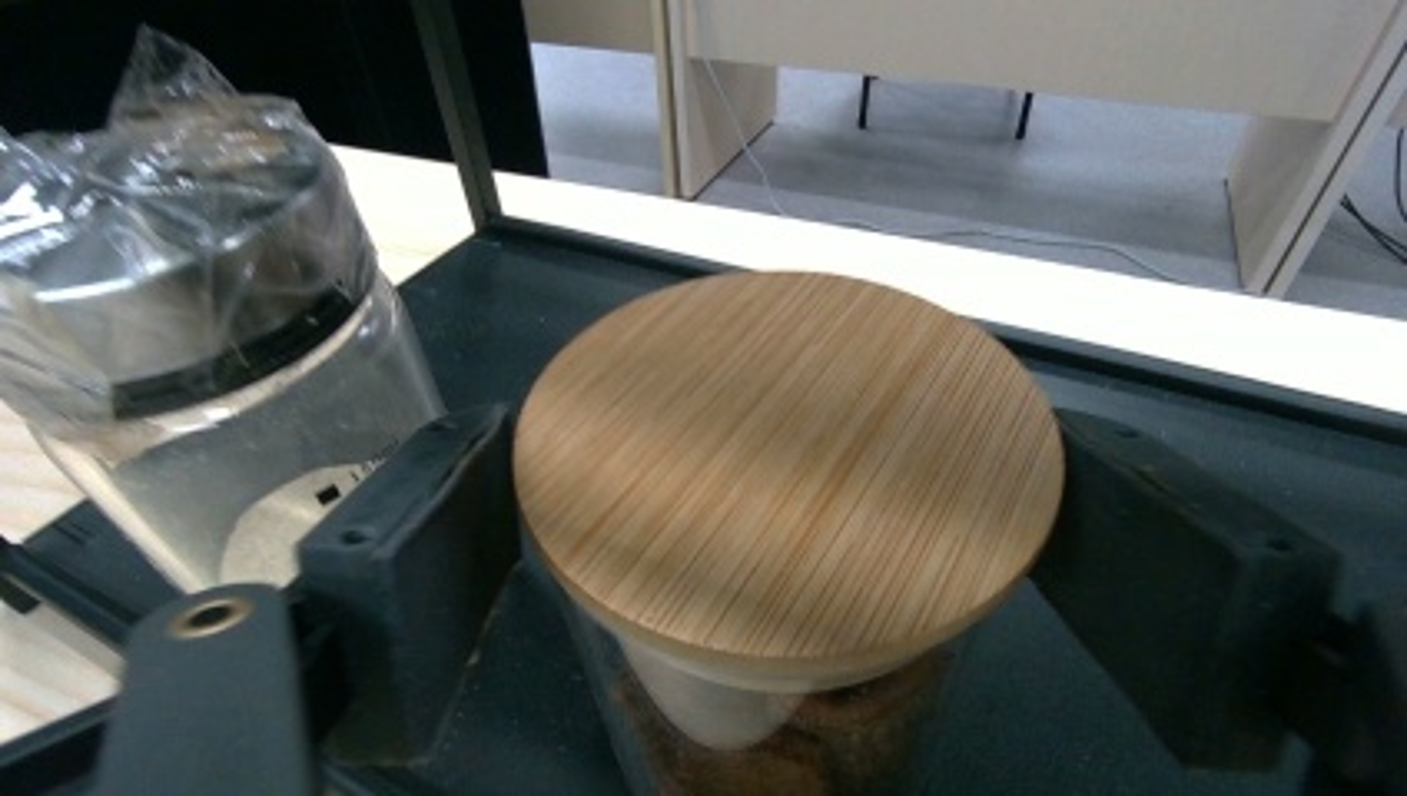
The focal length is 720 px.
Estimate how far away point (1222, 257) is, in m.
1.473
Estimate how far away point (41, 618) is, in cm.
18.9
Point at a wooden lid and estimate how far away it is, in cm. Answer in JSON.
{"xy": [788, 462], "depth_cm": 7.1}
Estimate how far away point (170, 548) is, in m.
0.121
